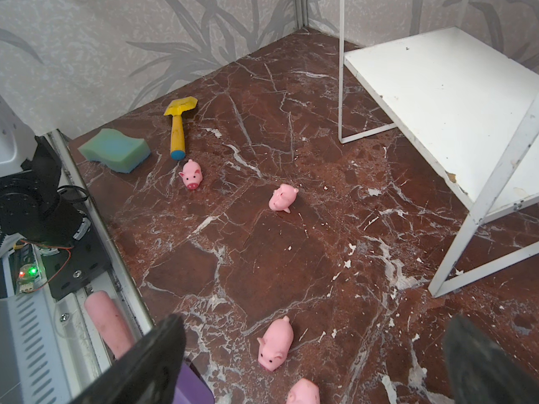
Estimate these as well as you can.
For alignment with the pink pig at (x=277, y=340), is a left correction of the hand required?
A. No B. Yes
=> B
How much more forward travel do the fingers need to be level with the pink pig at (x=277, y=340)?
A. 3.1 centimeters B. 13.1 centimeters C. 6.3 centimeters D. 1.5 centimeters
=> B
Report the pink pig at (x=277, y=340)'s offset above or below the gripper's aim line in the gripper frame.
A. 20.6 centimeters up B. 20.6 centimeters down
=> B
